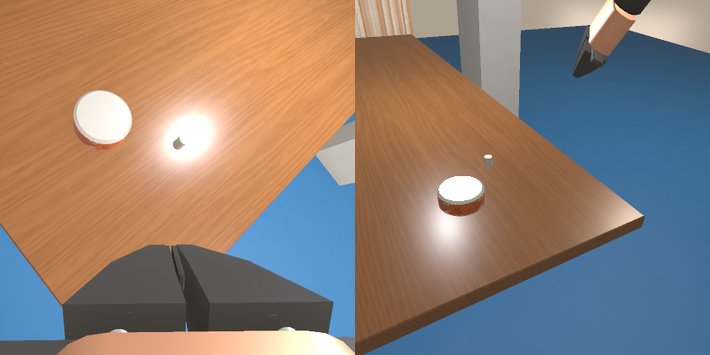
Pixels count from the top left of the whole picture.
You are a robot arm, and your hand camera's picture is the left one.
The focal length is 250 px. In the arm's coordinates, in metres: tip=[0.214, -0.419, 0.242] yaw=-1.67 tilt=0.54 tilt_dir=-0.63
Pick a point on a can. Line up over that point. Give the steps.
Can: pixel (101, 120)
Spot straight below the gripper: (96, 245)
Error right in the image ~ -0.003 m
Error up in the image ~ 0.174 m
Image right, in the arm's axes = (cos(yaw), sin(yaw)) = (cos(-1.67), sin(-1.67)) = (-0.099, -0.995)
Image up, in the arm's axes = (-sin(yaw), cos(yaw)) = (0.995, -0.099)
Move = error right * image right + error up * image up = -0.003 * (-0.099, -0.995) + 0.174 * (0.995, -0.099) = (0.173, -0.014) m
Goal = tip + move = (0.214, -0.419) + (0.173, -0.014) = (0.387, -0.433) m
Distance to move = sqrt(0.173**2 + (-0.014)**2) = 0.174 m
Already lined up (within 0.02 m)? 0.174 >= 0.02, so no
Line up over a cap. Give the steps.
Cap: pixel (180, 141)
Spot straight below the gripper: (96, 245)
Error right in the image ~ 0.123 m
Error up in the image ~ 0.157 m
Image right, in the arm's axes = (cos(yaw), sin(yaw)) = (cos(-1.67), sin(-1.67)) = (-0.099, -0.995)
Image up, in the arm's axes = (-sin(yaw), cos(yaw)) = (0.995, -0.099)
Move = error right * image right + error up * image up = 0.123 * (-0.099, -0.995) + 0.157 * (0.995, -0.099) = (0.144, -0.138) m
Goal = tip + move = (0.214, -0.419) + (0.144, -0.138) = (0.358, -0.557) m
Distance to move = sqrt(0.144**2 + (-0.138)**2) = 0.199 m
Already lined up (within 0.02 m)? 0.199 >= 0.02, so no
